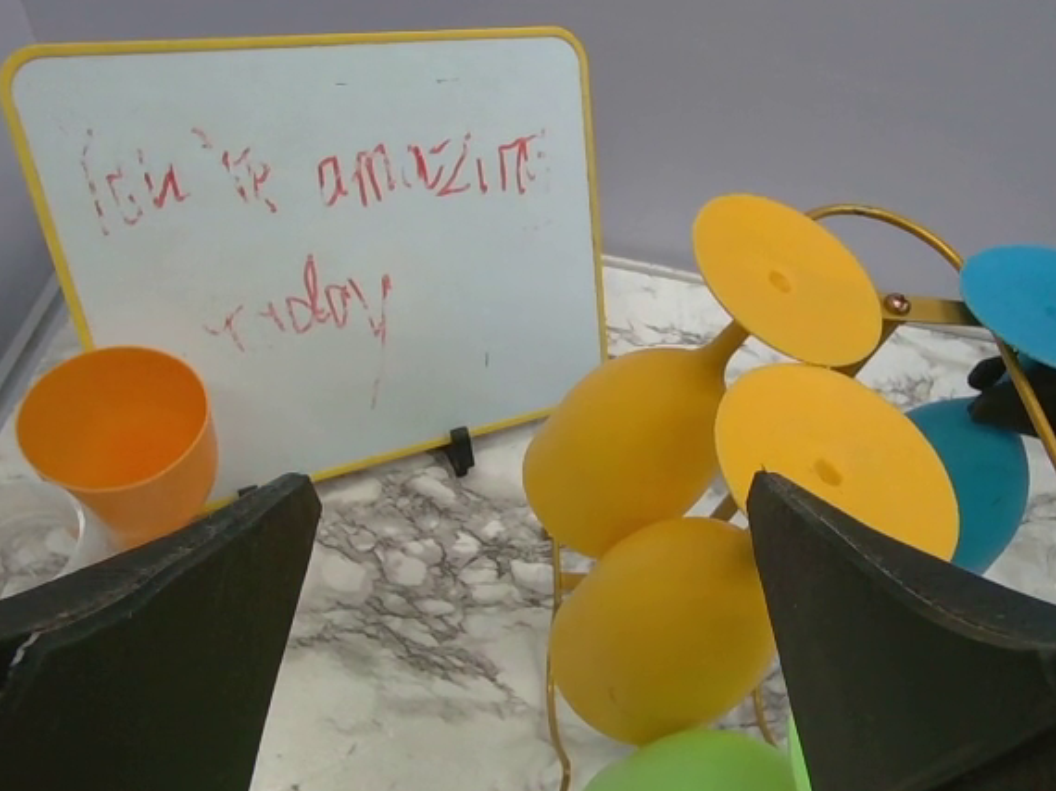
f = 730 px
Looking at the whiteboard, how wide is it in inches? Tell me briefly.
Probably around 13.7 inches.
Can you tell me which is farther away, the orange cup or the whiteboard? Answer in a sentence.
It would be the whiteboard.
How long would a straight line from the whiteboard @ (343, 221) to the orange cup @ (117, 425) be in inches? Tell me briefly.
About 7.1 inches, straight-line.
